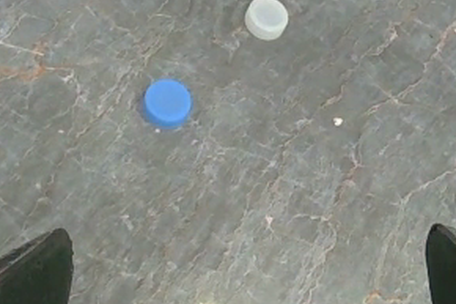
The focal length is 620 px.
Sweeping a sheet leftward across the whole view, which ends up covered first: the plain whitish cap at pixel (266, 19) or the blue cap at pixel (169, 98)?
Options: the plain whitish cap | the blue cap
Answer: the plain whitish cap
In a swap of the blue cap at pixel (169, 98) and the plain whitish cap at pixel (266, 19), is the blue cap at pixel (169, 98)'s trip across the image toward the right or left?
Options: left | right
Answer: right
